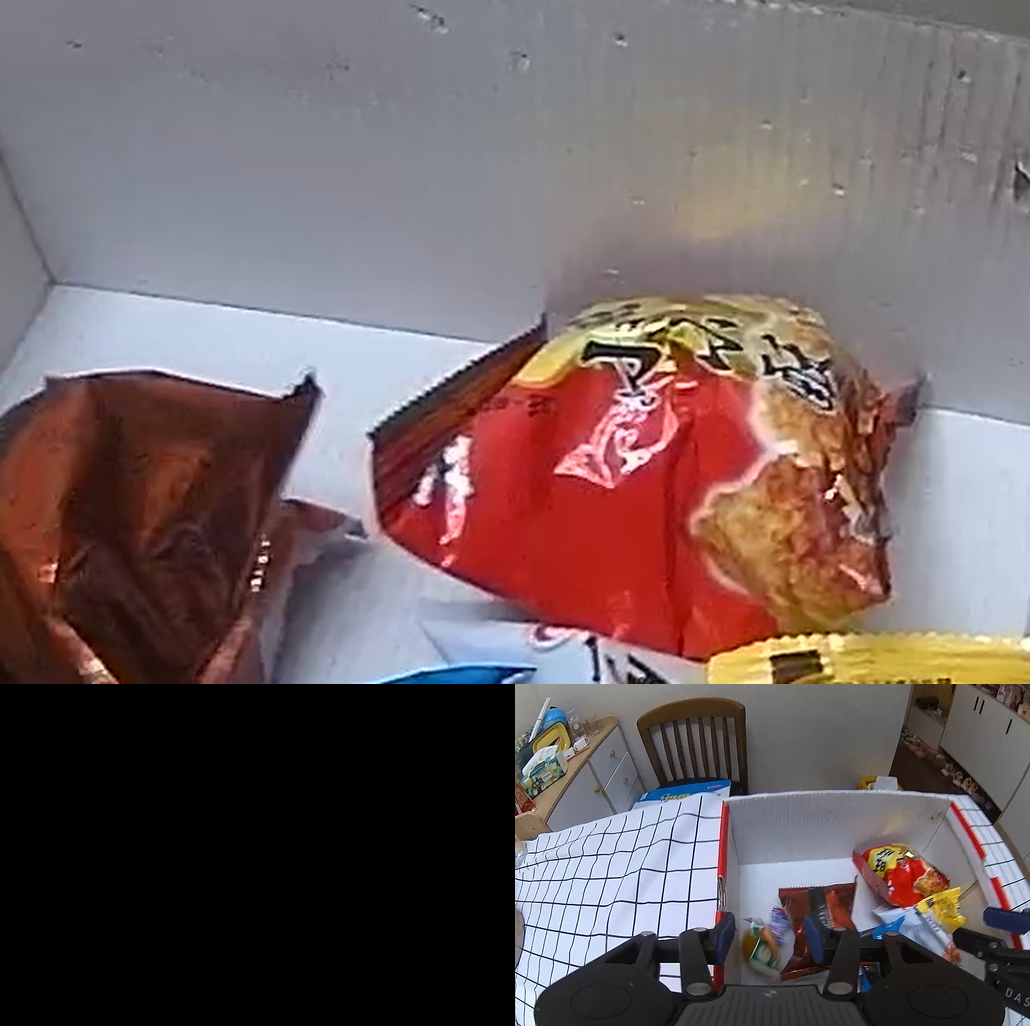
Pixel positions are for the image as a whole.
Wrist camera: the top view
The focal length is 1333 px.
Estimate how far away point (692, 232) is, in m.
0.289
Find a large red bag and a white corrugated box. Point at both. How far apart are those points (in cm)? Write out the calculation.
Large red bag: at (668, 478), depth ~ 24.2 cm
White corrugated box: at (472, 121), depth ~ 27.7 cm
Offset in the image plane ~ 8.7 cm
Depth offset = 27.7 - 24.2 = 3.5 cm
Distance = sqrt(offset in the image plane**2 + depth offset**2) = sqrt(8.7**2 + 3.5**2) = 9.4 cm
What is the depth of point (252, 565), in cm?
24.5
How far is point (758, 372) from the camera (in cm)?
24.2
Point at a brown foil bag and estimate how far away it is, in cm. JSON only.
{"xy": [79, 549], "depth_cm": 20.4}
